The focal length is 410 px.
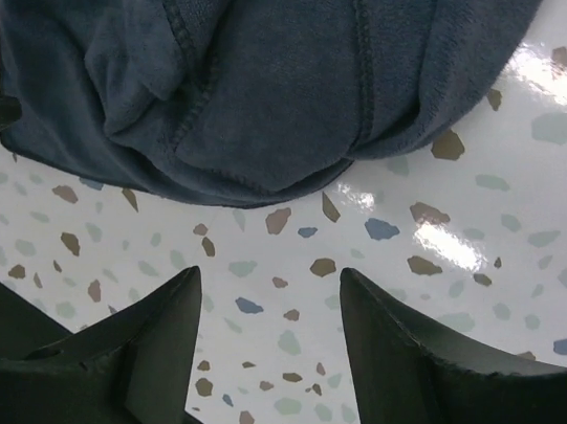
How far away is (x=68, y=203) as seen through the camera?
0.286 meters

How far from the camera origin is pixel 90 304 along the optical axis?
313 mm

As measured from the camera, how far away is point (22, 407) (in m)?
0.048

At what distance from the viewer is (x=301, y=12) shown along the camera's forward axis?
0.164 metres

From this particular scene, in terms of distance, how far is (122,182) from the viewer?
26.5 cm

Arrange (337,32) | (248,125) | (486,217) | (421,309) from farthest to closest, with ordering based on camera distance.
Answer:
(421,309) → (486,217) → (248,125) → (337,32)

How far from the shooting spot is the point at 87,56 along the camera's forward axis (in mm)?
236

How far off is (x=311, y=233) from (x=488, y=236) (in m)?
0.095

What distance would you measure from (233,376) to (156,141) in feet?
0.586

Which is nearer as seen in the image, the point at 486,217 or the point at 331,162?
the point at 331,162

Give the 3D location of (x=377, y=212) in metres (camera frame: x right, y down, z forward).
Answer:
(0.052, 0.000, 0.229)

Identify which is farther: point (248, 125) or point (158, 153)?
point (158, 153)

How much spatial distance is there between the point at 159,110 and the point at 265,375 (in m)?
0.192

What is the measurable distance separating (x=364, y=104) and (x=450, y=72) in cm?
3.4

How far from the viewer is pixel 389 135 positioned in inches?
7.16

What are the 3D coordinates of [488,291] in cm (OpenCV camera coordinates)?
(11.3, 4.4, 22.7)

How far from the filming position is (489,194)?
0.211 meters

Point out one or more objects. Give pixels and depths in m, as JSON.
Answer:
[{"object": "bunched towel", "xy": [265, 86], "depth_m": 0.176}]
